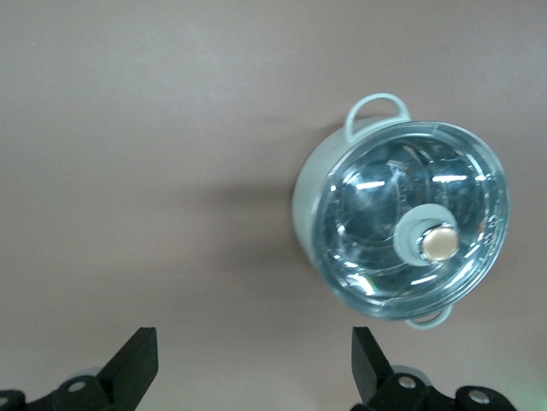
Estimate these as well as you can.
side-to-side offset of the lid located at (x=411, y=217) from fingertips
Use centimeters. 15.0 centimeters to the right
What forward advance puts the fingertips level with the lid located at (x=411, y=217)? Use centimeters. around 18.1 centimeters
